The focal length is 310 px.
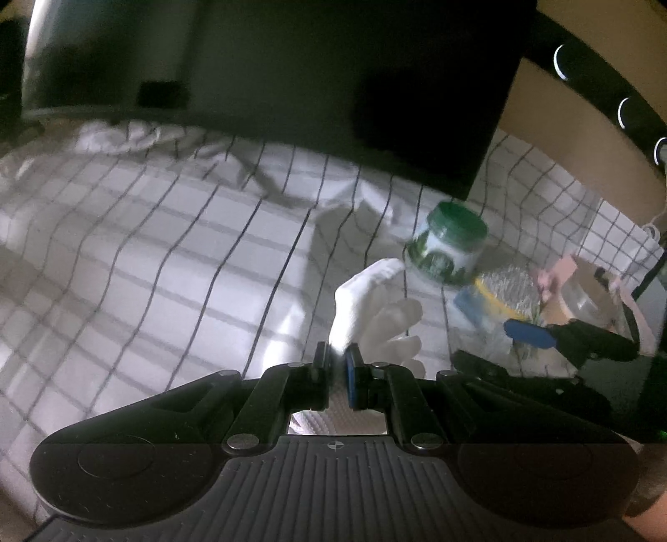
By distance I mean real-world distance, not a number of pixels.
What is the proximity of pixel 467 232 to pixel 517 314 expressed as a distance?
4.45 inches

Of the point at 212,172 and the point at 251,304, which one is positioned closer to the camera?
the point at 251,304

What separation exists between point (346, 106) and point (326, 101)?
0.02m

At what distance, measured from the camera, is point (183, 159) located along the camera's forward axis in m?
0.35

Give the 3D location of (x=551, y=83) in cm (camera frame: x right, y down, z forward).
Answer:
(32.6, -29.6, 32.2)

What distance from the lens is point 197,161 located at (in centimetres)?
35.4

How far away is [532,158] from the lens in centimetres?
38.1

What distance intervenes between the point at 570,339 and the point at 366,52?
32.4cm

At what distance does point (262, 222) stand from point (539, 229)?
451 millimetres

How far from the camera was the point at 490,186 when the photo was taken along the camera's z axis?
412 millimetres

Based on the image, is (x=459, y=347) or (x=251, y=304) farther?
(x=459, y=347)

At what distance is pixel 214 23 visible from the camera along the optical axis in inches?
9.33

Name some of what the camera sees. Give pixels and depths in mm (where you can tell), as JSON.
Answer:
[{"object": "checked white cloth", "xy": [166, 249], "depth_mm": 237}, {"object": "white fabric glove", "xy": [370, 308]}]

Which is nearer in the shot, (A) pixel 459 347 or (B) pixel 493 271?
(A) pixel 459 347

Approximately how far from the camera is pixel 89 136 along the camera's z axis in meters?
0.35

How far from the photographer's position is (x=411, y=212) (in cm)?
40.7

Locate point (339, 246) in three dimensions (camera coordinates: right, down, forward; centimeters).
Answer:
(0.3, -3.5, 33.4)

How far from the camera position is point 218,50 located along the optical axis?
258 mm
